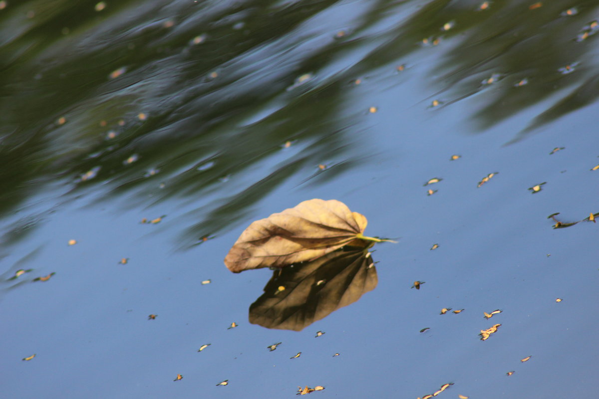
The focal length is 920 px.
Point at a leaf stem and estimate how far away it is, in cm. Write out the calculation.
Position in the image: (374, 239)
Endpoints: (356, 236), (396, 242)
Apparent size = √((396 − 356)² + (242 − 236)²) = 40 px
Actual size ≈ 2.5 cm
Depth = focal length × actual size / apparent size = 920 × 2.5 / 40 = 57.5 cm
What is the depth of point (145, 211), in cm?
70.1
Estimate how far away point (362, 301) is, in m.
0.523
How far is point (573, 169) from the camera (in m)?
0.564
